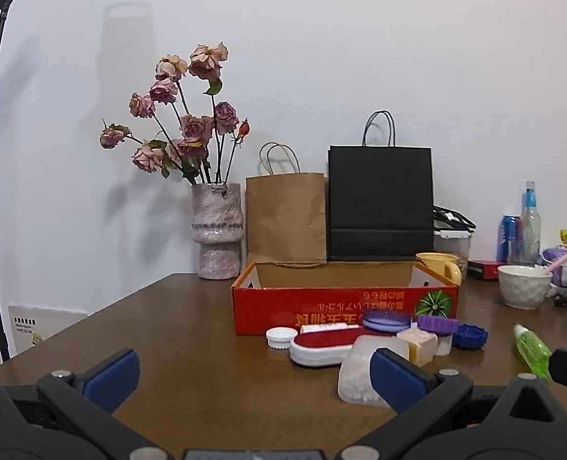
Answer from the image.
> Depth reading at the spot at pixel 325,417 (millimeters)? Use a full sentence.
The camera is separated from the spot at pixel 325,417 by 287 mm.
> Q: distance between the spot at pixel 17,310 and the spot at pixel 102,195 (millimeters)? Use a full sentence.
The spot at pixel 17,310 and the spot at pixel 102,195 sit about 610 mm from each other.
> The spot at pixel 102,28 and the spot at pixel 325,417: distance (millimeters)? Use a full sentence.
The segment joining the spot at pixel 102,28 and the spot at pixel 325,417 has a length of 1272 mm.
> Depth to the spot at pixel 370,408, please. Give it in millimeters. Use a full sentence.
From the viewpoint of this photo, the spot at pixel 370,408 is 296 mm away.
